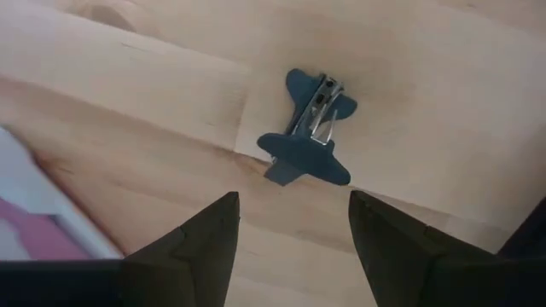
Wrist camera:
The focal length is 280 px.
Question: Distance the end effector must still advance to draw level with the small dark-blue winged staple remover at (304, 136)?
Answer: Still 4.1 centimetres.

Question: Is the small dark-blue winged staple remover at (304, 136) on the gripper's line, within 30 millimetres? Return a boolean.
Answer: True

